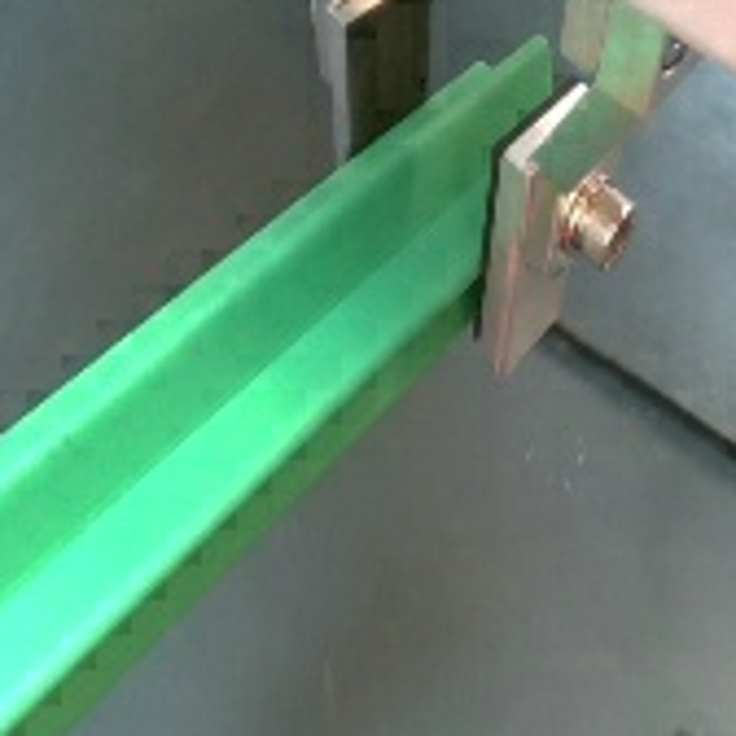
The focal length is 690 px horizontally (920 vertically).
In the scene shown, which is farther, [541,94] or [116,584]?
[541,94]

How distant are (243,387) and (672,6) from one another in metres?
0.084

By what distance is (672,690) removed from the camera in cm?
26.7

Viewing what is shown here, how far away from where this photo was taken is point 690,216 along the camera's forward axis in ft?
1.040

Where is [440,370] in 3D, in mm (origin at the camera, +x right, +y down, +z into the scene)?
(37, 1, 345)

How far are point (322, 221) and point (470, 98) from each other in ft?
0.140

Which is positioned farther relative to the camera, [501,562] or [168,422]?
[501,562]

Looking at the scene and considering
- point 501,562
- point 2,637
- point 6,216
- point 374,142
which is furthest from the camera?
point 501,562

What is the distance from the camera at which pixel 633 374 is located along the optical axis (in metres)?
0.331

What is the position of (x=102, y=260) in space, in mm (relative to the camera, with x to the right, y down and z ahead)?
(-109, -33, 288)

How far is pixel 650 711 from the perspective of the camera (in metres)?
0.263

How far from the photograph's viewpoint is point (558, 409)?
0.333m

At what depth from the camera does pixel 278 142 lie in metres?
0.334

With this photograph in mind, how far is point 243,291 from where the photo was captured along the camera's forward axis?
121mm

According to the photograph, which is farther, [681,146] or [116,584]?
[681,146]

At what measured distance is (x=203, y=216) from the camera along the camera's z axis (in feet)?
1.027

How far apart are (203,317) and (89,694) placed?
4.9 cm

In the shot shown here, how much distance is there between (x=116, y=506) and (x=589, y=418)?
26.2 cm

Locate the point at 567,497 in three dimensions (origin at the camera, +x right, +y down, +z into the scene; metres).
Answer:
(0.092, 0.045, 0.310)

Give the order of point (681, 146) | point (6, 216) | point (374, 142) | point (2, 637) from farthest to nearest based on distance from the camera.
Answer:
point (681, 146) → point (6, 216) → point (374, 142) → point (2, 637)

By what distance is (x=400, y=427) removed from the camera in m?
0.330

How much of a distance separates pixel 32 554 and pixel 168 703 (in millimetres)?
183

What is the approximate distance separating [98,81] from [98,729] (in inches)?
7.70
